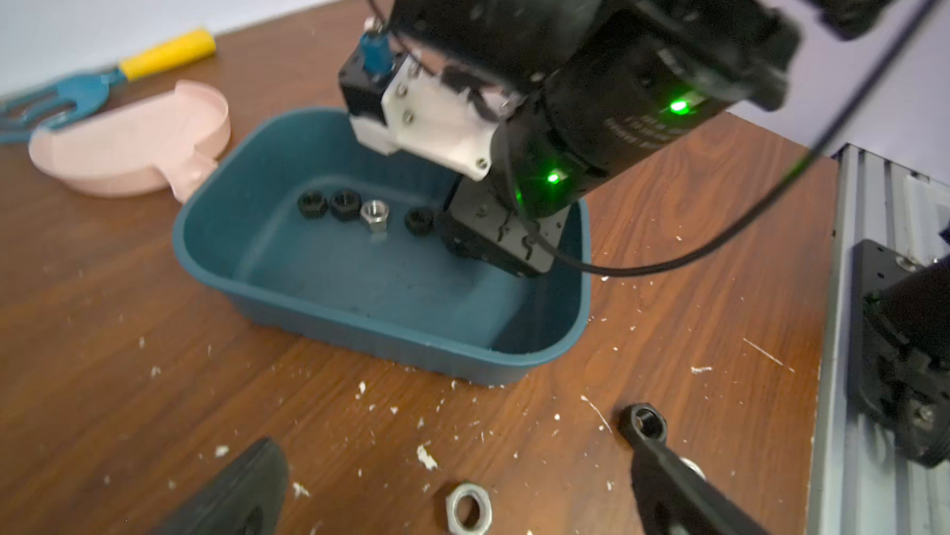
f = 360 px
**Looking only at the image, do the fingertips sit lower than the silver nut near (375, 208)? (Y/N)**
Y

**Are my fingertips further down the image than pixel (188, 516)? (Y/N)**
N

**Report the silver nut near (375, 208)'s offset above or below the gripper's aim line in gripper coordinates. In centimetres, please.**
2.6 down

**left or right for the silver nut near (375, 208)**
left

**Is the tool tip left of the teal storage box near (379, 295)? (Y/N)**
N

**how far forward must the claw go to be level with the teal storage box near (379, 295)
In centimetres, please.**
15.8

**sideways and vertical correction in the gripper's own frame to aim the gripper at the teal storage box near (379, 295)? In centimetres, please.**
5.4 left, 6.5 down

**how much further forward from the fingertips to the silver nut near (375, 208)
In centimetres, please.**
22.0

